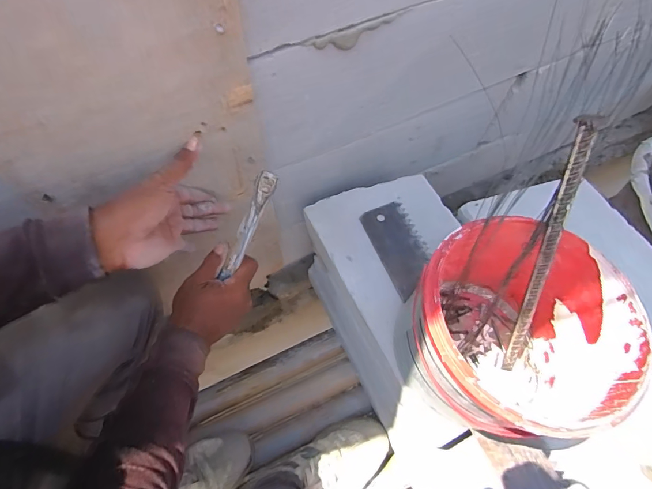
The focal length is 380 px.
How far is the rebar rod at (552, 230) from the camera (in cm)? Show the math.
Endpoints: (589, 118), (510, 370)
True span ~ 26.2 cm
Apparent span = sqrt((589 - 510)**2 + (370 - 118)**2) = 264 px
Distance = focal length * true span / apparent span = 380 * 26.2 / 264 = 37.7 cm
